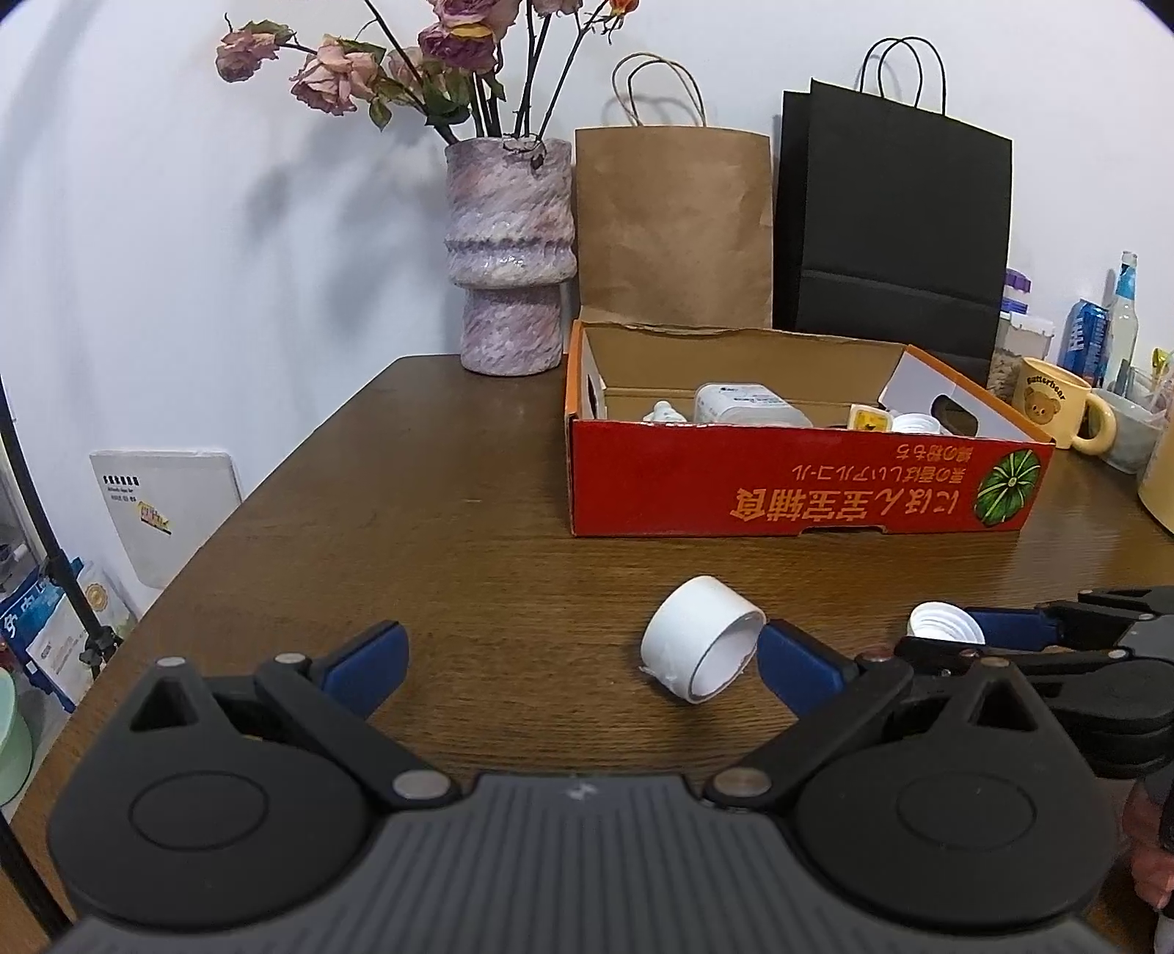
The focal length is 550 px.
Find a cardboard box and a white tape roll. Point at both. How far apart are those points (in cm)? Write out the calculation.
Cardboard box: pixel (642, 478), depth ≈ 28.0 cm
White tape roll: pixel (698, 643), depth ≈ 18.0 cm
Gap across the image ≈ 5.9 cm
Depth gap = 28.0 - 18.0 = 10.0 cm
Total distance = √(gap across the image² + depth gap²) = √(5.9² + 10.0²) = 11.6 cm
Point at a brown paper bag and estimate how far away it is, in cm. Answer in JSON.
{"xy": [674, 203], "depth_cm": 49.5}
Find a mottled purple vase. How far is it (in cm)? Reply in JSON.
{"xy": [511, 230], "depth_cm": 45.9}
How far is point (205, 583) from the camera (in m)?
0.255
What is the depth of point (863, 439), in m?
0.265
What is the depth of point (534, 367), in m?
0.547
